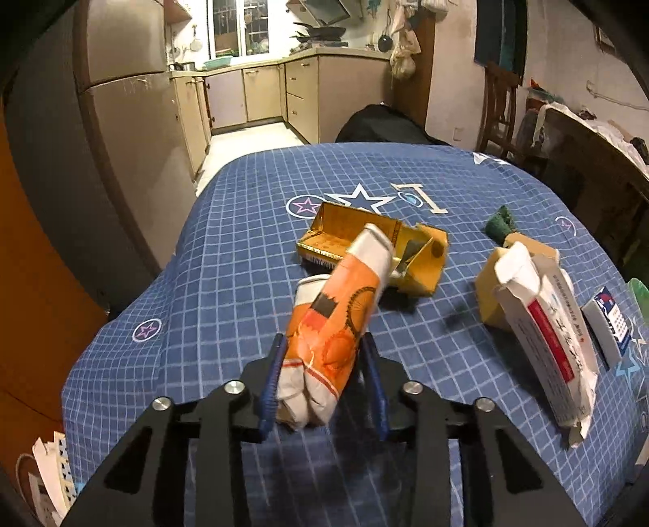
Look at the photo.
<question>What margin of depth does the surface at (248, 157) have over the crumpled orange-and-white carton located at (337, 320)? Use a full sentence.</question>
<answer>The depth of the surface at (248, 157) exceeds that of the crumpled orange-and-white carton located at (337, 320) by 227 millimeters.</answer>
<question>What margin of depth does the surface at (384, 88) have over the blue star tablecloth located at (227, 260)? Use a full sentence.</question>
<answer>The depth of the surface at (384, 88) exceeds that of the blue star tablecloth located at (227, 260) by 1008 millimeters.</answer>
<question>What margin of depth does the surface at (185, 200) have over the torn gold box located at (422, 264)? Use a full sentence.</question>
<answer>The depth of the surface at (185, 200) exceeds that of the torn gold box located at (422, 264) by 790 millimeters.</answer>
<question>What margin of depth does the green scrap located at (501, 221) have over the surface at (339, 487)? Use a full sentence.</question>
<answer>The depth of the green scrap located at (501, 221) exceeds that of the surface at (339, 487) by 109 millimeters.</answer>
